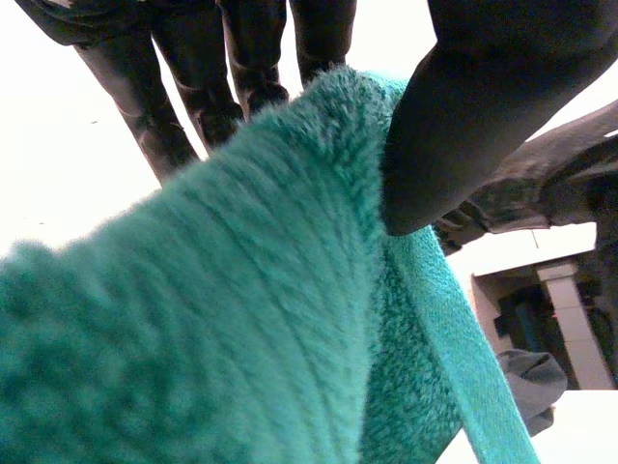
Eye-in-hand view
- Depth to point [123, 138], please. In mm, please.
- About 651 millimeters from the camera.
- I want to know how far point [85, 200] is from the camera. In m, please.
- Estimated at 0.579 meters.
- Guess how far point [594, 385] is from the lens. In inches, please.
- Roughly 49.9 inches from the viewpoint.
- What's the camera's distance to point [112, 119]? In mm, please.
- I'd estimate 647 millimeters.
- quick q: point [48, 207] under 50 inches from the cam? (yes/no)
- yes
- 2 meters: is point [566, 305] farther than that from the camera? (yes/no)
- no
